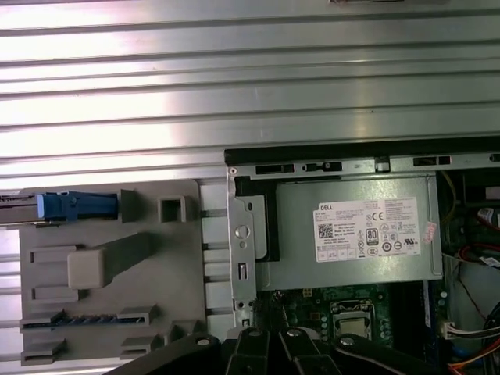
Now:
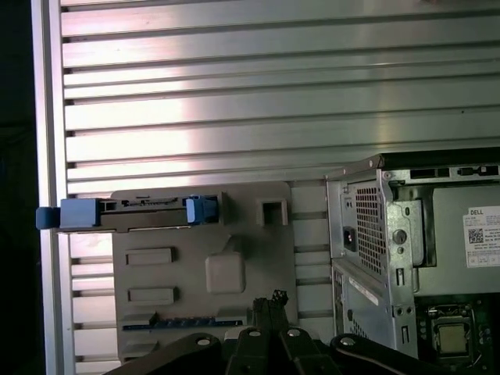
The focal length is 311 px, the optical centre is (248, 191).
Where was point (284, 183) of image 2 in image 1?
[193, 181]
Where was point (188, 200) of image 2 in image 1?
[40, 196]
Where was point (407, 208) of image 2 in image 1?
[250, 203]
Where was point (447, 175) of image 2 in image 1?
[292, 171]
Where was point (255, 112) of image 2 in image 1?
[165, 111]
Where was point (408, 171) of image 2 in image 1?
[253, 167]
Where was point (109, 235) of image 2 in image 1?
[17, 232]
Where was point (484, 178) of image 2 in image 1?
[330, 174]
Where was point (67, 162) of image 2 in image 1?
out of view
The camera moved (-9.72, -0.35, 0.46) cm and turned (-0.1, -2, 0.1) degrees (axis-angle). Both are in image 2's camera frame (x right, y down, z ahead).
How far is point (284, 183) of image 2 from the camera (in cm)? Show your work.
Same point in image 1: (193, 181)
Lens distortion: small
With the camera's turn undone = (193, 181) rotated by (0.1, 2, -0.1) degrees = (204, 181)
Disparity in x = 204 - 284 = -80 px
Pixels from centre = 204 - 248 = -44 px
Depth = (focal length · move right - pixels from centre · move ahead) / disparity = (311 · (-9.72) - (-44) · 0.46) / (-80) = (-3022.92 - (-20.24)) / (-80) = -3002.68 / (-80) = 37.5 cm
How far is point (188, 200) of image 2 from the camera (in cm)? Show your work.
Same point in image 1: (40, 196)
Lens distortion: small
With the camera's turn undone = (40, 196) rotated by (0.1, 2, -0.1) degrees = (55, 196)
Disparity in x = 55 - 188 = -133 px
Pixels from centre = 55 - 248 = -193 px
Depth = (focal length · move right - pixels from centre · move ahead) / disparity = (311 · (-9.72) - (-193) · 0.46) / (-133) = (-3022.92 - (-88.78)) / (-133) = -2934.14 / (-133) = 22.1 cm
